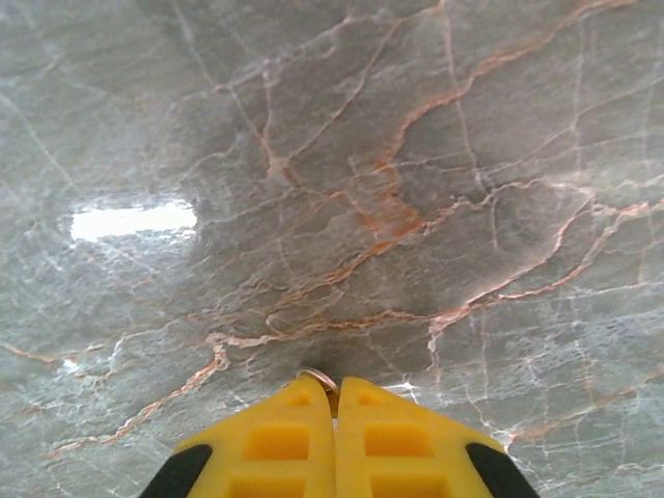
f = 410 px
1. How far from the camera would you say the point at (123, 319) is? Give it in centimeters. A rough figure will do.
8 centimeters
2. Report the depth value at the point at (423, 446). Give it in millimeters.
70 millimeters
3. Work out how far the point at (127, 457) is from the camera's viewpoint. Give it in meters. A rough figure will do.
0.11 meters
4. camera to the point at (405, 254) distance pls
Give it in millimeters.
77 millimeters
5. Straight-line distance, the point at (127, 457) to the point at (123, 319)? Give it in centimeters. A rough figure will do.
5 centimeters
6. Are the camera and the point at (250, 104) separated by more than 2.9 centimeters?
Yes
